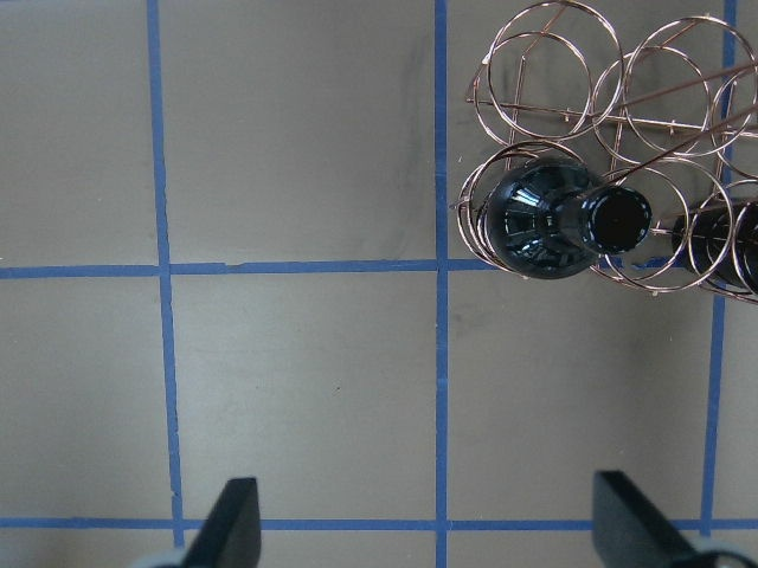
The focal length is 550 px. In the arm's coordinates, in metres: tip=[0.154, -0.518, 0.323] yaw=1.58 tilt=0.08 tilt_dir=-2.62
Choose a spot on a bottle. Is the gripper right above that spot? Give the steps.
Bottle: pixel (553, 218)
Where the gripper would land: (410, 332)
Error right in the image ≈ 0.072 m
Error up in the image ≈ 0.083 m
Image right, in the arm's axes = (cos(yaw), sin(yaw)) = (cos(1.58), sin(1.58)) = (-0.009, 1.000)
Image up, in the arm's axes = (-sin(yaw), cos(yaw)) = (-1.000, -0.009)
Move = error right × image right + error up × image up = 0.072 × (-0.009, 1.000) + 0.083 × (-1.000, -0.009) = (-0.084, 0.071) m
New position = tip + move = (0.154, -0.518) + (-0.084, 0.071) = (0.070, -0.447) m
Distance to move = √((-0.084)² + 0.071²) = 0.110 m
Lined up (within 0.02 m)? 0.110 ≥ 0.02, so no
